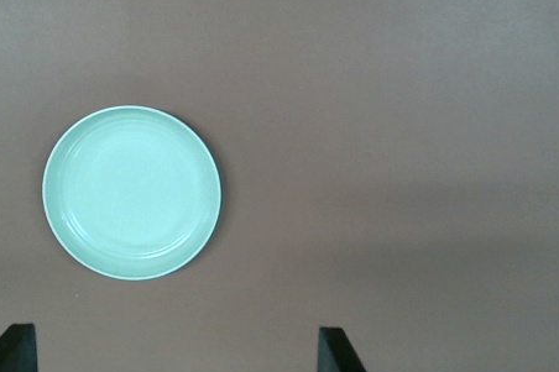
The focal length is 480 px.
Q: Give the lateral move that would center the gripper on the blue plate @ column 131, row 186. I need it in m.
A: left 0.079 meters
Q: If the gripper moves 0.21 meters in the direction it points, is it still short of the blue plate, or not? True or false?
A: true
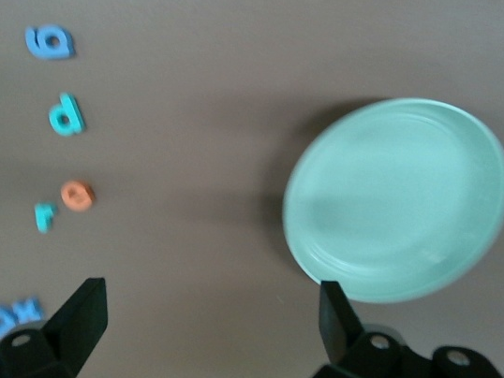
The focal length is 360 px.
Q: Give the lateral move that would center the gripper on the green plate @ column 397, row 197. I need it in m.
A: right 0.160 meters
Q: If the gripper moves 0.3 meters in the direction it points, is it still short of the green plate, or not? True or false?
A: false
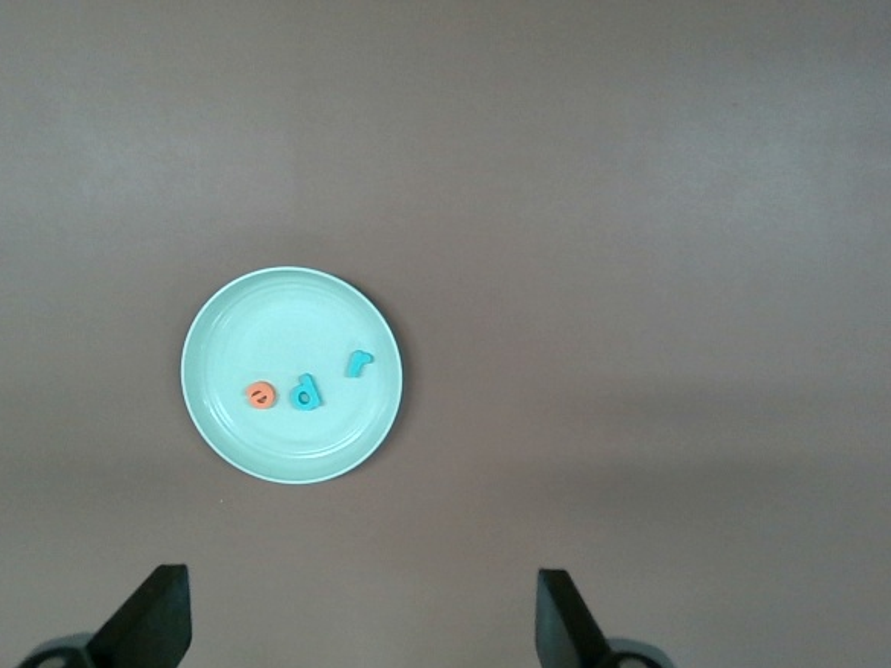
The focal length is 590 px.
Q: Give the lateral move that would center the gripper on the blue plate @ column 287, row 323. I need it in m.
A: left 0.095 meters
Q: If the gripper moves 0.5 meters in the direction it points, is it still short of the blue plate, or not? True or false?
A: false
